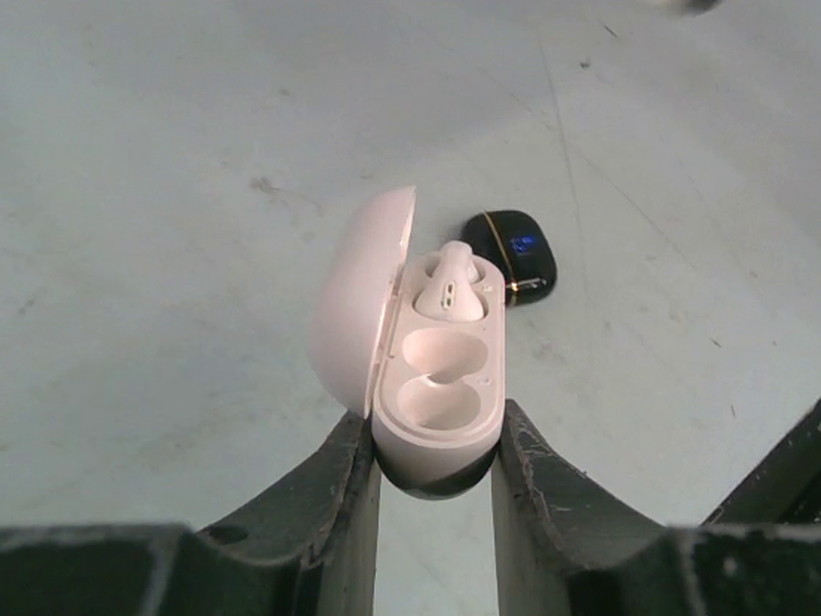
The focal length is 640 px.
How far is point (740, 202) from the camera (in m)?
0.396
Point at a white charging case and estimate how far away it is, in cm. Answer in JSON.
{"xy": [410, 367], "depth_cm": 12.0}
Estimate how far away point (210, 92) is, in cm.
35.8
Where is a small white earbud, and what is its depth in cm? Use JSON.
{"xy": [446, 303], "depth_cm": 13.3}
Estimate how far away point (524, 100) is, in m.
0.403
